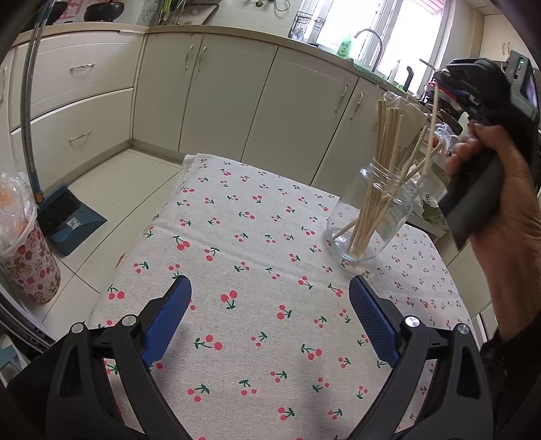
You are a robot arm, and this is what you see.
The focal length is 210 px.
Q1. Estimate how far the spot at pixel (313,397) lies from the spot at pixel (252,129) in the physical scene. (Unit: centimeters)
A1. 99.3 cm

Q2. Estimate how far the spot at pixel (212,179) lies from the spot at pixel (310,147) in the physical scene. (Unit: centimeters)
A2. 75.5 cm

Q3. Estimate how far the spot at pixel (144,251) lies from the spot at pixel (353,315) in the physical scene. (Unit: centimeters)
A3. 20.5 cm

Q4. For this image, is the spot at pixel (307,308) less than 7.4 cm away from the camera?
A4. no

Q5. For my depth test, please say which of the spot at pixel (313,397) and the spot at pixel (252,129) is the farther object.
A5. the spot at pixel (252,129)

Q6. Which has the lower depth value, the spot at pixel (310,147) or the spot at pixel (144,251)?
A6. the spot at pixel (144,251)

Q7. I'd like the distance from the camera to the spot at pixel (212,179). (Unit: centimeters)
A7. 27.6 cm

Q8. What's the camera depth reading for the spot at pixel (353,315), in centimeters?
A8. 18.1 cm

